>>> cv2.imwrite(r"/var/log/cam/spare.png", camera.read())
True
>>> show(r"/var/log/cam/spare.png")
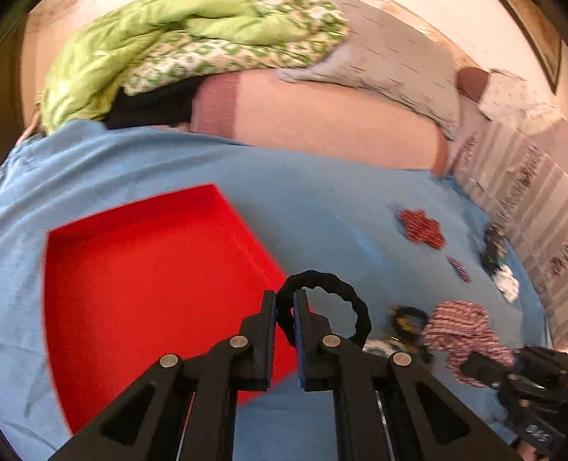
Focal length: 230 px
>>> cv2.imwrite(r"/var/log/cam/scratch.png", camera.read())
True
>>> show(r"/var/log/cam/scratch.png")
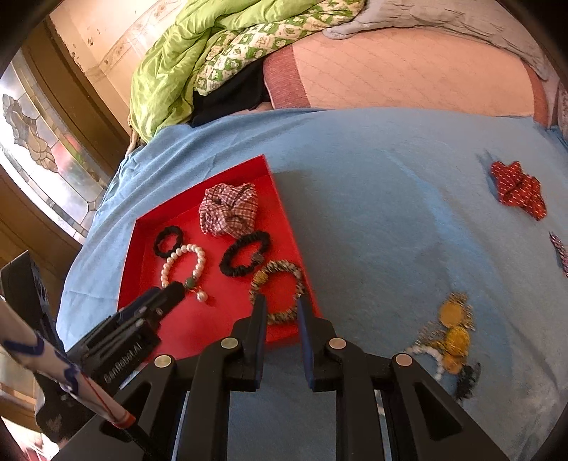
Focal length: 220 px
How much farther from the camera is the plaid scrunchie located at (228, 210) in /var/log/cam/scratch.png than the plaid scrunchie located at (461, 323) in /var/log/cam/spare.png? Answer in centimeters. 13.6 centimetres
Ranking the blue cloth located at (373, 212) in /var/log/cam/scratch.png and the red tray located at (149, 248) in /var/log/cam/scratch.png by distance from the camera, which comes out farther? the red tray
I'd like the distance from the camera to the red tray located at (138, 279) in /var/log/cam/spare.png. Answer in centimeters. about 19.4 centimetres
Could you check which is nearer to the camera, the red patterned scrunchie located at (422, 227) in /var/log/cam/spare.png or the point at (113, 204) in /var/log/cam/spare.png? the point at (113, 204) in /var/log/cam/spare.png
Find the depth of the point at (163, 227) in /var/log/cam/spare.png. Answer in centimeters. about 24.9 centimetres
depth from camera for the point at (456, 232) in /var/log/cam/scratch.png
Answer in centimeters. about 16.8 centimetres
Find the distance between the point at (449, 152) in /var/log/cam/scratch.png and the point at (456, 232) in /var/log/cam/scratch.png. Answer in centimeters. about 14.8 centimetres
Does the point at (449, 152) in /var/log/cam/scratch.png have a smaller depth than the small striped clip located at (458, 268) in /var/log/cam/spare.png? yes
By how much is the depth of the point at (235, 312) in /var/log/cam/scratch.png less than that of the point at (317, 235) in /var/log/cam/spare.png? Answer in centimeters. 10.6 centimetres
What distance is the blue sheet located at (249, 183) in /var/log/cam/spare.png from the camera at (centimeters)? about 36.3 centimetres
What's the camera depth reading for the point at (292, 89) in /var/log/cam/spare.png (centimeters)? about 45.5 centimetres
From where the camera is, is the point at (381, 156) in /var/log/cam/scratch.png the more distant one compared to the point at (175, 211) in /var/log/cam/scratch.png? no
